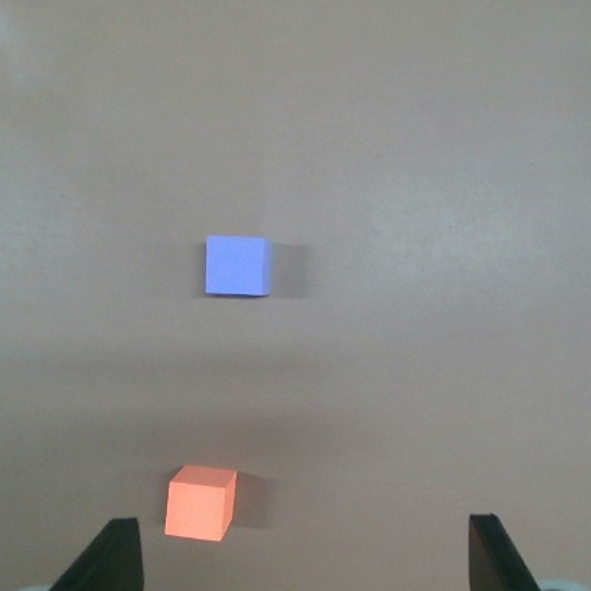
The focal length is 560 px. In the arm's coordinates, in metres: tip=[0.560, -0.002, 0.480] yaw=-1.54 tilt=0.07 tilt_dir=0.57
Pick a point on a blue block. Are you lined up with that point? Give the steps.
Blue block: pixel (238, 260)
Where the gripper would land: (344, 352)
Gap right in the image ≈ -0.106 m
Gap up in the image ≈ 0.103 m
Image right, in the arm's axes = (cos(yaw), sin(yaw)) = (cos(-1.54), sin(-1.54)) = (0.031, -1.000)
Image up, in the arm's axes = (-sin(yaw), cos(yaw)) = (1.000, 0.031)
Move = gap right × image right + gap up × image up = -0.106 × (0.031, -1.000) + 0.103 × (1.000, 0.031) = (0.100, 0.109) m
New position = tip + move = (0.560, -0.002) + (0.100, 0.109) = (0.660, 0.107) m
Length of the move = √(0.100² + 0.109²) = 0.148 m
Lined up (within 0.02 m)? 0.148 ≥ 0.02, so no
